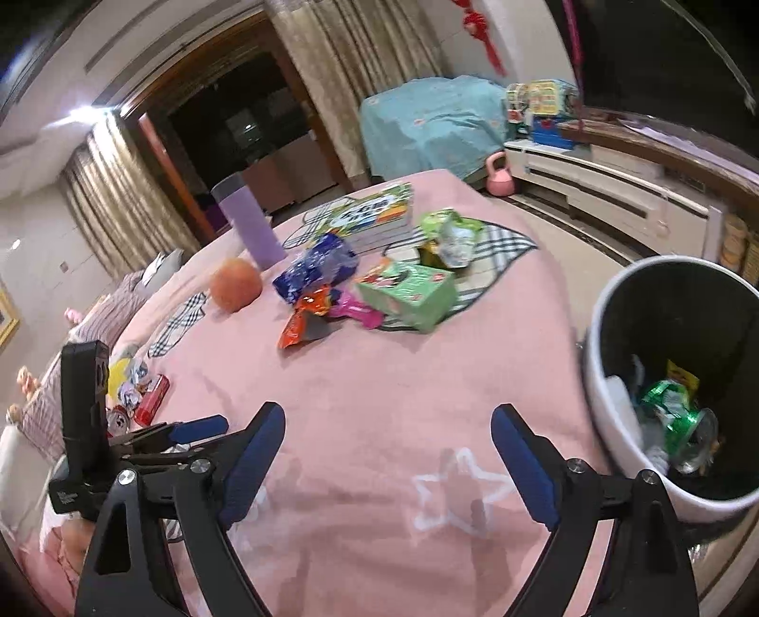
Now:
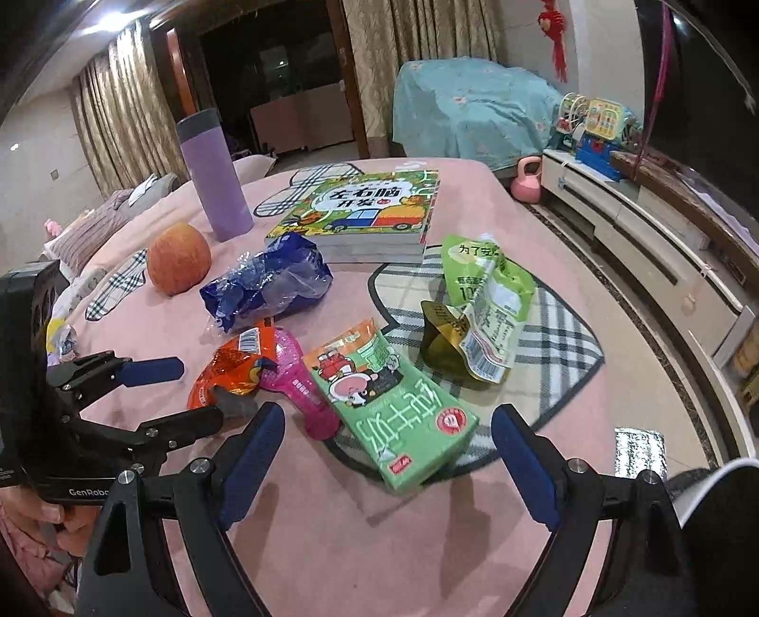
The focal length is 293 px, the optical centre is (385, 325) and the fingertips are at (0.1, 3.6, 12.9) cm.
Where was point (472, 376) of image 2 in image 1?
[448, 266]
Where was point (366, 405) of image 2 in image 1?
[395, 286]
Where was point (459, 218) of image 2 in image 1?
[432, 207]
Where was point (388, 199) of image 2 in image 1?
[381, 207]
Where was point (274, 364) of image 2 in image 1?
[337, 298]
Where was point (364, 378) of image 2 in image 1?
[390, 279]
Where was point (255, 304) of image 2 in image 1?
[316, 277]
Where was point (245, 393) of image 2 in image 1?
[323, 314]
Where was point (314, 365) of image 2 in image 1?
[363, 280]
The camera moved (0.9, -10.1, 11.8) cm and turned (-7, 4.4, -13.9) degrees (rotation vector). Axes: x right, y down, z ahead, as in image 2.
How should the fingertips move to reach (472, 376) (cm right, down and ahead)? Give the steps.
In image 1: (448, 266)
Lens distortion: small
Without the rotation = (448, 266) rotated by (7, -4.4, 13.9) degrees = (443, 244)
Disparity in y = 244 - 376 = -132 px
Pixels from centre = 244 - 325 = -81 px
Depth = (focal length · move down - pixels from centre · move ahead) / disparity = (293 · (-10.1) - (-81) · 11.8) / (-132) = (-2959.3 - (-955.8)) / (-132) = -2003.5 / (-132) = 15.2 cm
Right of the camera ≈ 4.7 cm
Down from the camera ≈ 2.7 cm
From the fingertips = (right, down, depth) - fingertips = (4.7, 2.7, 15.2) - (0.1, 3.6, 12.9) = (4.6, -0.9, 2.3) cm
If I closed now, would that point be between the fingertips? no
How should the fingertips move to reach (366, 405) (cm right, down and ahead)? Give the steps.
In image 1: (395, 286)
Lens distortion: small
Without the rotation = (395, 286) rotated by (7, -4.4, 13.9) degrees = (386, 250)
Disparity in y = 250 - 405 = -155 px
Pixels from centre = 250 - 325 = -75 px
Depth = (focal length · move down - pixels from centre · move ahead) / disparity = (293 · (-10.1) - (-75) · 11.8) / (-155) = (-2959.3 - (-885)) / (-155) = -2074.3 / (-155) = 13.4 cm
Right of the camera = (x - centre x) · depth / focal length = (366 - 385) · 13.4 / 293 = -0.9 cm
Down from the camera = (y - centre y) · depth / focal length = (405 - 325) · 13.4 / 293 = 3.7 cm
From the fingertips = (right, down, depth) - fingertips = (-0.9, 3.7, 13.4) - (0.1, 3.6, 12.9) = (-1.0, 0.1, 0.5) cm
If I closed now, would that point be between the fingertips? yes
